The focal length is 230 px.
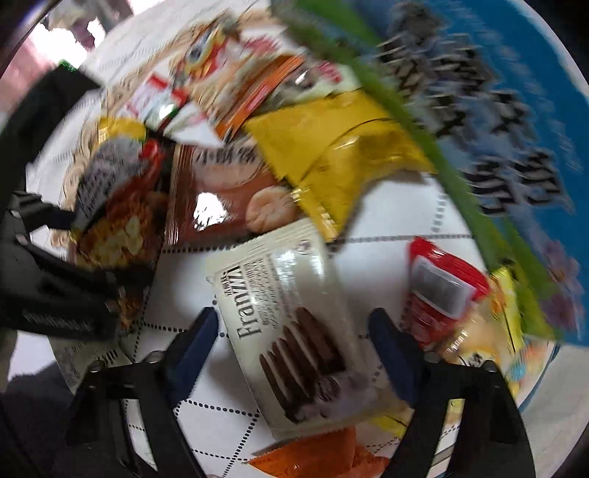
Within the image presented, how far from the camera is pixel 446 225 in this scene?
13.0cm

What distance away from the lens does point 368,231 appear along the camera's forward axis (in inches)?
5.15

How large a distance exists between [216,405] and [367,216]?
0.537ft

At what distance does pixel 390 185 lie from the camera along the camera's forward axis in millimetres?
134

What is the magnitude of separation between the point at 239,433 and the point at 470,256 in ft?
0.69

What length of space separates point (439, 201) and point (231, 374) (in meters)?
0.18

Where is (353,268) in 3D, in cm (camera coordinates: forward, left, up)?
(12.8, -3.4, -1.0)

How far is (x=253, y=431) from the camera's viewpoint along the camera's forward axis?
12.1cm

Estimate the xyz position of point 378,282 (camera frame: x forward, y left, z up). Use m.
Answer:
(0.127, -0.049, -0.019)

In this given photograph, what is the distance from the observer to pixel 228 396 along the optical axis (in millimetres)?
125

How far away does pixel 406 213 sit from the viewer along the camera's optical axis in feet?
0.43

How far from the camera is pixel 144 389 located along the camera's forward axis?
0.05 m

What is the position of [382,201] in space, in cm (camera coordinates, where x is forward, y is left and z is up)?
(13.3, -5.5, 3.2)

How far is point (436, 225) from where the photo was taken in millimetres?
130

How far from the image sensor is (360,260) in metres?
0.13

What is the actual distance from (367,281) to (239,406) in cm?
12.0
